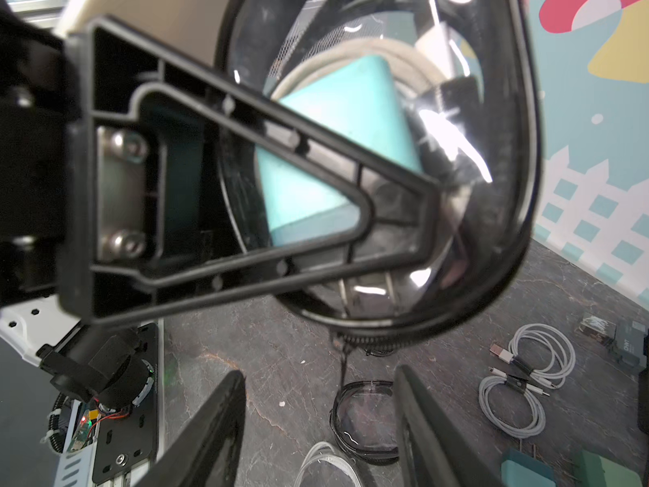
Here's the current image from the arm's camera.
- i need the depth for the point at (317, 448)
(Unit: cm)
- 34.0 cm, roughly.
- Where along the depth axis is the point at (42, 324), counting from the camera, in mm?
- Roughly 287 mm.
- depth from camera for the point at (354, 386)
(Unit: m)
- Approximately 0.387 m.
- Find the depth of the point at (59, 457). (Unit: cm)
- Its depth is about 35.1 cm.
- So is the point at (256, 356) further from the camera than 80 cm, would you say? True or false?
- false
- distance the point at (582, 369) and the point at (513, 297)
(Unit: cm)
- Estimated: 11.9 cm.
